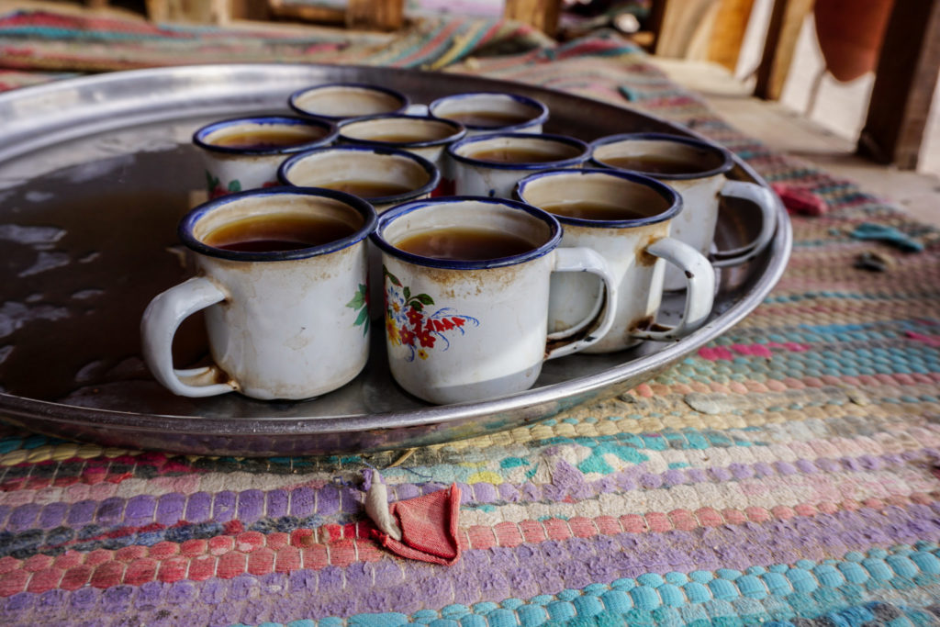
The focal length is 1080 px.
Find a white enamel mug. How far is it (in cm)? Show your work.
Pixel: (475, 300)
Opposite edges: (386, 328), (603, 261)
Size in the image = √((603 − 386)² + (328 − 261)²) = 227 px
Physical size ≈ 9.7 cm
Depth = focal length × physical size / size in the image = 1080 × 9.7 / 227 = 46.1 cm
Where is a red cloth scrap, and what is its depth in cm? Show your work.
Pixel: (427, 527)
Opposite edges: (392, 552), (460, 501)
Size in the image = √((460 − 392)² + (552 − 501)²) = 85 px
Physical size ≈ 3.4 cm
Depth = focal length × physical size / size in the image = 1080 × 3.4 / 85 = 43.2 cm
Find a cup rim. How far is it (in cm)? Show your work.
Pixel: (276, 255)
Opposite edges: (177, 232), (376, 219)
Size in the image = √((376 − 177)² + (232 − 219)²) = 199 px
Physical size ≈ 8.4 cm
Depth = focal length × physical size / size in the image = 1080 × 8.4 / 199 = 45.6 cm
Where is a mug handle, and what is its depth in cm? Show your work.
Pixel: (165, 330)
Opposite edges: (173, 285), (187, 396)
Size in the image = √((187 − 173)² + (396 − 285)²) = 112 px
Physical size ≈ 4.5 cm
Depth = focal length × physical size / size in the image = 1080 × 4.5 / 112 = 43.4 cm
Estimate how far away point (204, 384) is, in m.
0.46
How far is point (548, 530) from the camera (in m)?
0.44
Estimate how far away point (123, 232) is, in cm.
61.7
